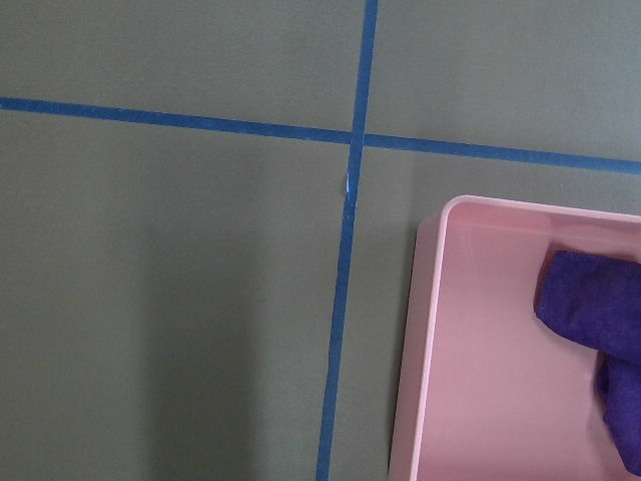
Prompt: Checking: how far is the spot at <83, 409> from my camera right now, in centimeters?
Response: That's 37.8 centimeters.

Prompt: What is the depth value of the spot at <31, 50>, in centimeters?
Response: It's roughly 37.2 centimeters from the lens.

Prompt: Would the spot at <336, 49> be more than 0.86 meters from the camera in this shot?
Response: No.

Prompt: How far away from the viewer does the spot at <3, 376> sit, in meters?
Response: 0.377 meters.

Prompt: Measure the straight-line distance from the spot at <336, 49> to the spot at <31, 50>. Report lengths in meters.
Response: roughly 0.246 meters

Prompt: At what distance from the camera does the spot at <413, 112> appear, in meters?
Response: I'd estimate 0.378 meters.

